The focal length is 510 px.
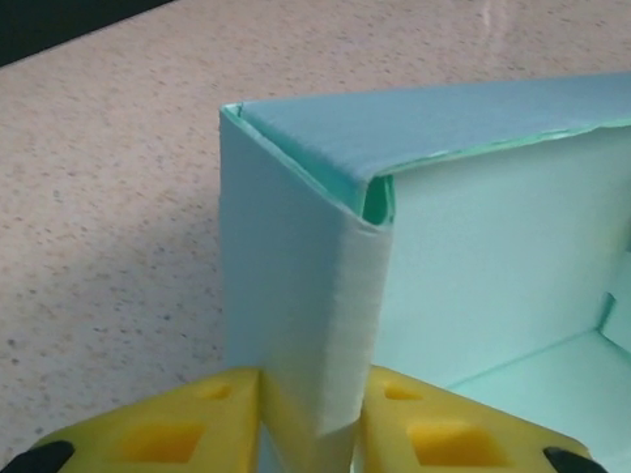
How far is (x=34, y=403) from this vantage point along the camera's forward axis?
0.777 feet

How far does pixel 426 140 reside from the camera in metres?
0.07

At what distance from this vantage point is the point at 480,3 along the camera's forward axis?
0.44 metres

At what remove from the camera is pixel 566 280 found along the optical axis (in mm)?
181

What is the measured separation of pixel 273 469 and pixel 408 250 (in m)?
0.07

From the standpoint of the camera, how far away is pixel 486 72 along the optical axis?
375 mm

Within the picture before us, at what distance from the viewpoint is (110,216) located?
30.6cm

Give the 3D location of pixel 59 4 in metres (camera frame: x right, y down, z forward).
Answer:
(-0.216, -0.195, 0.408)

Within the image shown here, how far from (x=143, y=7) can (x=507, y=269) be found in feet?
1.39

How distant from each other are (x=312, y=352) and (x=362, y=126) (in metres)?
0.04

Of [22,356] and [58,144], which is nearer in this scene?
[22,356]

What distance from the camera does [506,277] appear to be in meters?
0.17

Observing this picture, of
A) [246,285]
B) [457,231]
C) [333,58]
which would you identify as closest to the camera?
[246,285]

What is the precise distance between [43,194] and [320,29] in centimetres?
25.5

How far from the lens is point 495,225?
0.501 ft

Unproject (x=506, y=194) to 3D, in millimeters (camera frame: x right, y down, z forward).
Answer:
(55, -12, 147)

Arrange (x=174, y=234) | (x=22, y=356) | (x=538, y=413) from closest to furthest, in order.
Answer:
(x=538, y=413) → (x=22, y=356) → (x=174, y=234)

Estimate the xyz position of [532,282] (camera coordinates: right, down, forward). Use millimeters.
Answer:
(73, 15, 174)

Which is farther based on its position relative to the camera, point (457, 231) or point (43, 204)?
point (43, 204)

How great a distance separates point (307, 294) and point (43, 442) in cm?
3.9

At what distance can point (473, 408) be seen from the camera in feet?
0.25

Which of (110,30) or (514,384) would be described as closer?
(514,384)

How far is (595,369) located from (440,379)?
0.06m
